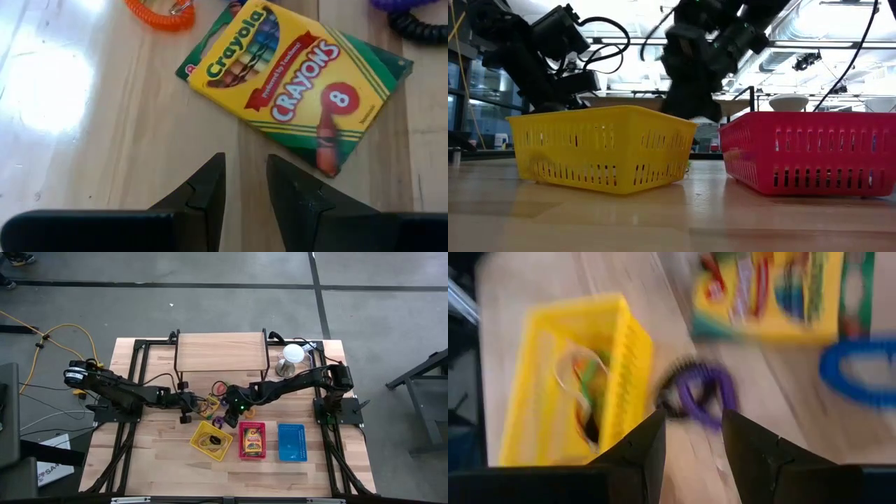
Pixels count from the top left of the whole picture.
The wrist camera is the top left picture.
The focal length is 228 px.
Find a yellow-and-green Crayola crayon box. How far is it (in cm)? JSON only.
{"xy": [294, 77], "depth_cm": 12.4}
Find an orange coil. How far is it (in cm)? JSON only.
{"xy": [160, 10], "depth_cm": 17.7}
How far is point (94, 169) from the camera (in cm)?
15.4
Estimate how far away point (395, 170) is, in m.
0.112
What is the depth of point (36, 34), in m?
0.206
